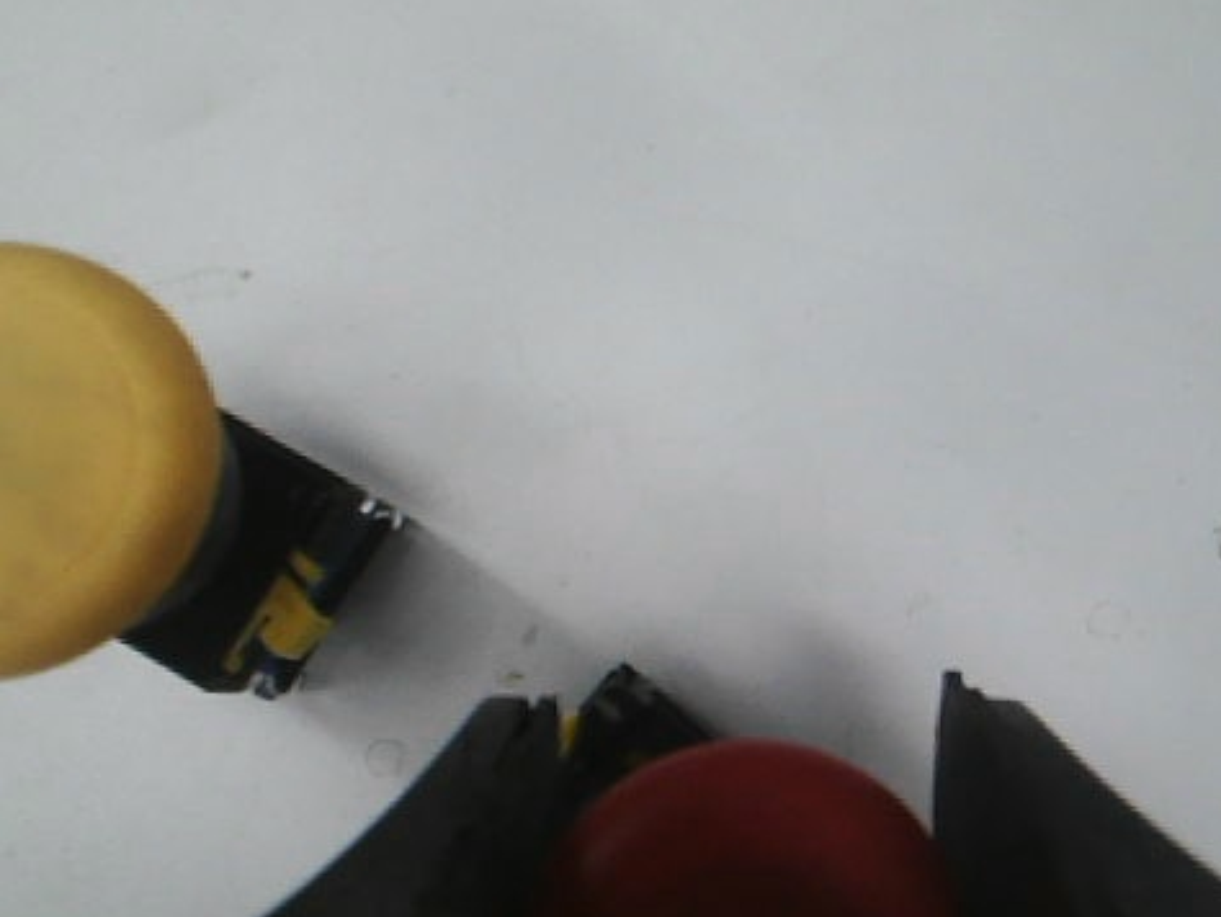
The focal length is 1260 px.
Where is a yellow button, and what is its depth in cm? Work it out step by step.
Location: (65, 415)
Opposite edges: (68, 256), (68, 658)
Size in pixels = 658 − 256 = 402 px
Actual size ≈ 3.5 cm
Depth = focal length × actual size ÷ size in pixels = 1260 × 3.5 ÷ 402 = 11.0 cm
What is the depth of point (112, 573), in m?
0.11
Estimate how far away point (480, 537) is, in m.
0.18
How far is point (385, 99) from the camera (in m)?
0.19
